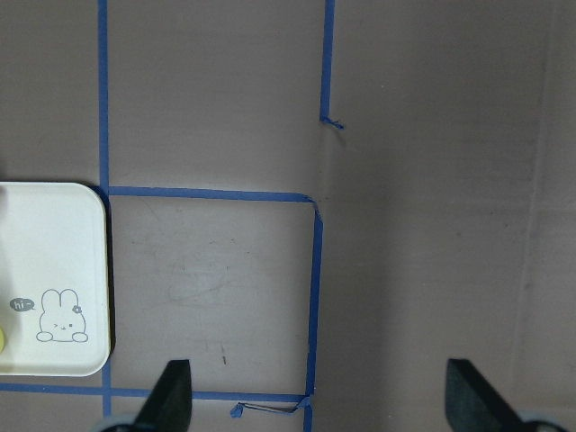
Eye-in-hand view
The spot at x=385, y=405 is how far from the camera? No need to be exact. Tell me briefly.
I'd say 20 in.
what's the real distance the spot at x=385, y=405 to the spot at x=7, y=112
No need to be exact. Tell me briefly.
The distance is about 21 in.
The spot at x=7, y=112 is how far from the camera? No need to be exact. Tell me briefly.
Roughly 18 in from the viewpoint.
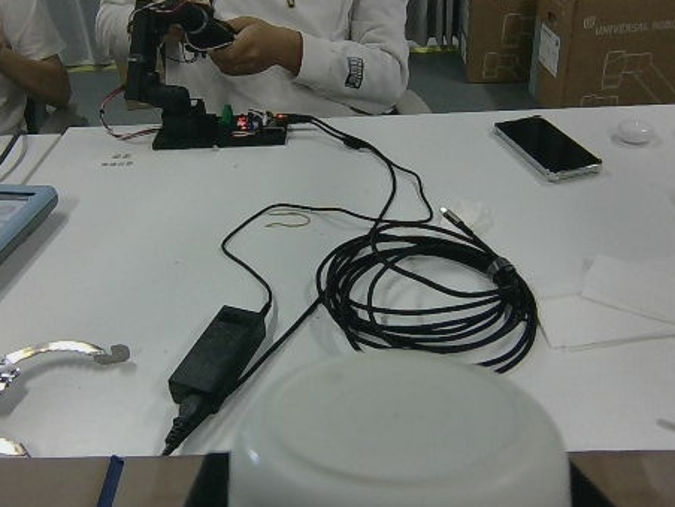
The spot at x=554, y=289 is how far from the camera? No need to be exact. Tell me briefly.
I'd say 28 in.
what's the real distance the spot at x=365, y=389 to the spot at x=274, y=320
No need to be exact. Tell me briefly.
The distance is about 23 in.
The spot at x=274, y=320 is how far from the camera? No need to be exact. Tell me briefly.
Roughly 28 in from the viewpoint.
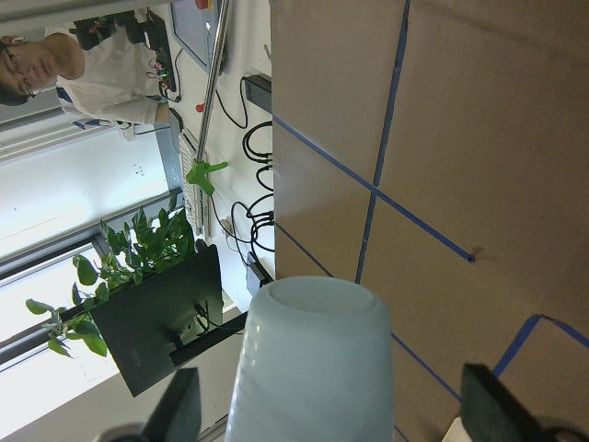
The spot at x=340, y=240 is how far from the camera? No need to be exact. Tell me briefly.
I'd say 28 in.
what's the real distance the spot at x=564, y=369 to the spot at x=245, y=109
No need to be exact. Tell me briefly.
The distance is about 29 in.
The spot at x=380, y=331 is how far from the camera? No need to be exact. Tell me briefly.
Roughly 6 in from the viewpoint.
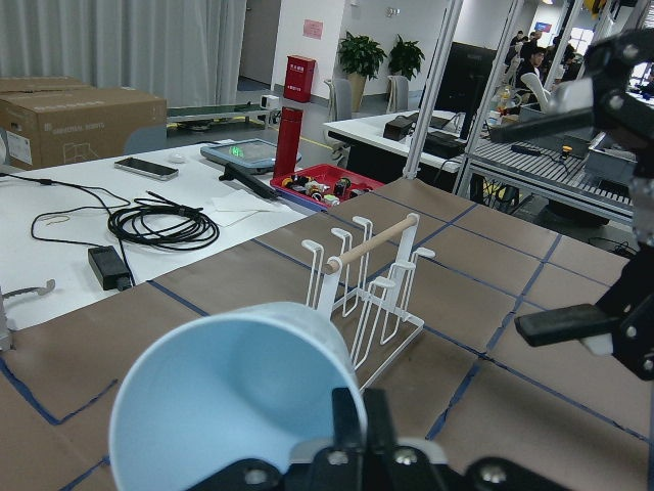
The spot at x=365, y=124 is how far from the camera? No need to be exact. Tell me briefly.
I'd say 96 in.
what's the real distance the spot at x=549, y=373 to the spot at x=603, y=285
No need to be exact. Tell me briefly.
The distance is about 17 in.
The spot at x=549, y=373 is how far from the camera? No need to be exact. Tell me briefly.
Roughly 28 in from the viewpoint.
